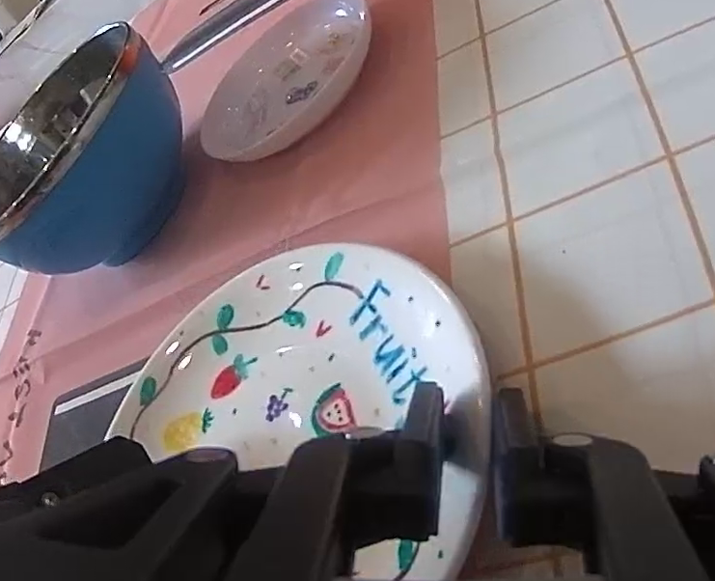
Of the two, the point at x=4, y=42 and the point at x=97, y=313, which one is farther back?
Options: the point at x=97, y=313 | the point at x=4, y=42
the point at x=4, y=42

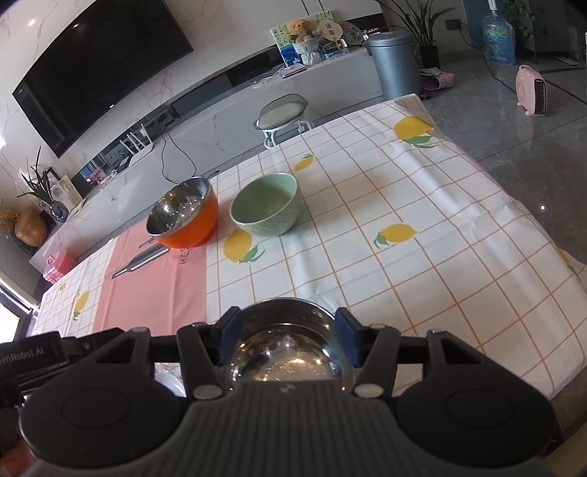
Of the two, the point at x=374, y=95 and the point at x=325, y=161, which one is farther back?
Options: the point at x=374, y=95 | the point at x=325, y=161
the point at x=374, y=95

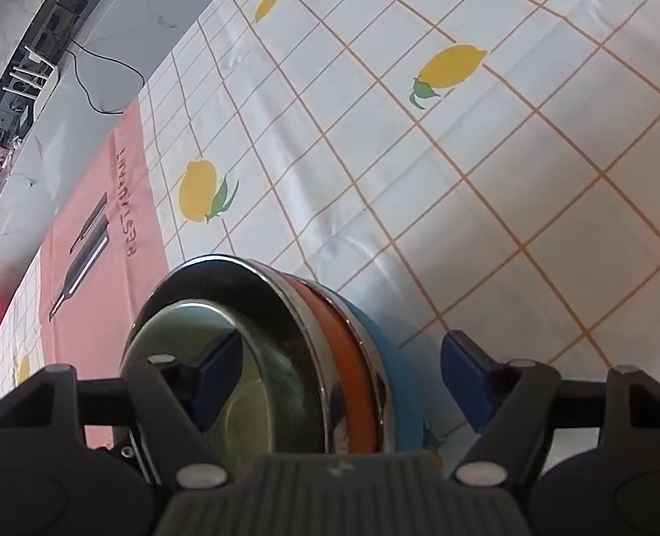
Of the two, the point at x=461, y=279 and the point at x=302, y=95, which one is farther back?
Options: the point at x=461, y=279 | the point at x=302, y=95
the point at x=302, y=95

